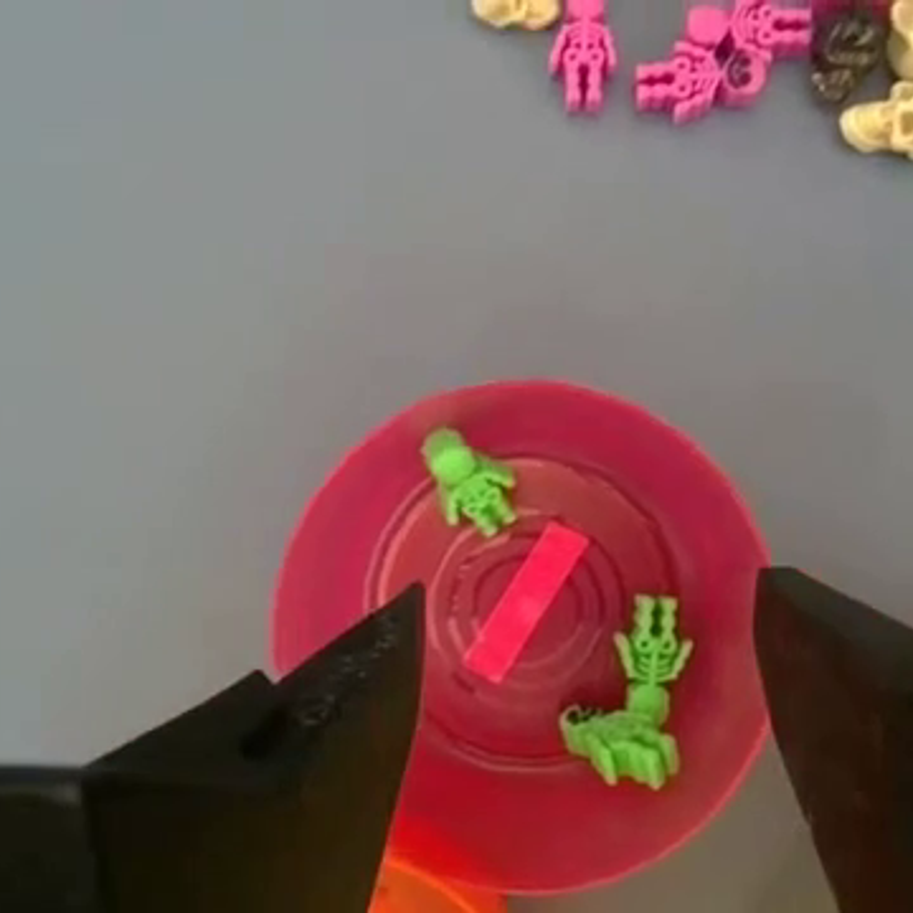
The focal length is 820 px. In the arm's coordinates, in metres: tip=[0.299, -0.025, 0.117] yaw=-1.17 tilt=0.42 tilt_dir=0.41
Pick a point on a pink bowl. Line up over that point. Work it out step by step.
Pink bowl: at (526, 632)
Where the gripper would land: (536, 564)
Error right in the picture ~ -0.003 m
Error up in the picture ~ -0.019 m
Picture right, in the arm's axes = (cos(yaw), sin(yaw)) = (cos(-1.17), sin(-1.17)) = (0.390, -0.921)
Picture up, in the arm's axes = (-sin(yaw), cos(yaw)) = (0.921, 0.390)
Move = error right * picture right + error up * picture up = -0.003 * (0.390, -0.921) + (-0.019) * (0.921, 0.390) = (-0.019, -0.005) m
New position = tip + move = (0.299, -0.025) + (-0.019, -0.005) = (0.280, -0.030) m
Length of the move = sqrt((-0.019)**2 + (-0.005)**2) = 0.01965 m
Lined up already (within 0.02 m)? 0.01965 < 0.02, so yes
